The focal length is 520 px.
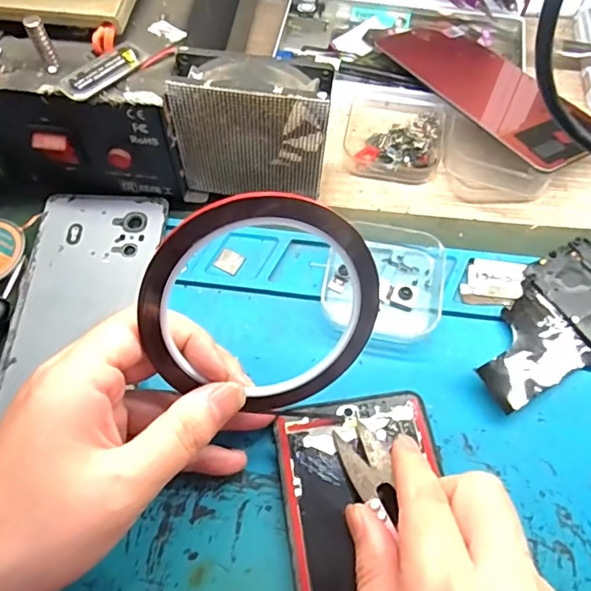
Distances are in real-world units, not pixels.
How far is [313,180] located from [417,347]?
4.37 inches

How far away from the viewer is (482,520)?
0.631 ft

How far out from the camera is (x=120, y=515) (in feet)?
0.608

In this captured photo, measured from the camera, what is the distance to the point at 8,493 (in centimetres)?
17.2

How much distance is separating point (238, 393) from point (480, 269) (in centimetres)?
16.1

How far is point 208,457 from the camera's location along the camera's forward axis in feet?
0.795

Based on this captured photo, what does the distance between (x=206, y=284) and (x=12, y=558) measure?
16.0cm

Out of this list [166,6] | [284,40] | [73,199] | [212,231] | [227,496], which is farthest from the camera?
[284,40]

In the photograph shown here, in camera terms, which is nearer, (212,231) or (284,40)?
(212,231)

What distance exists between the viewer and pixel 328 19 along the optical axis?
39.9 cm

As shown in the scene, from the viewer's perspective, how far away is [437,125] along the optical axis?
33.7cm

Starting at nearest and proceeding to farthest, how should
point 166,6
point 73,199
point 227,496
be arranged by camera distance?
point 227,496 → point 166,6 → point 73,199

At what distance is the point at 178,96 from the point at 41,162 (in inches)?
4.31

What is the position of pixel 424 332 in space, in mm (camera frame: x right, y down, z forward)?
(69, 20, 282)

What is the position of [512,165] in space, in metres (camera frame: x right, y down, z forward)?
(0.125, -0.075, 0.301)

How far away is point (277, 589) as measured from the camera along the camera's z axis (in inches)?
9.09

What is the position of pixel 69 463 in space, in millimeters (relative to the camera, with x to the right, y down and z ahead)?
(-78, 58, 179)

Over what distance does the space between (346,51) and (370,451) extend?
28.9cm

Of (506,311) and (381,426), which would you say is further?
(506,311)

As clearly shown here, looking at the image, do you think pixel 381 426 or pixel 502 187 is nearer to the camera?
pixel 381 426

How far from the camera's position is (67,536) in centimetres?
17.6

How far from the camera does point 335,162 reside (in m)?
0.343

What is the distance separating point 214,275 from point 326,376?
97mm
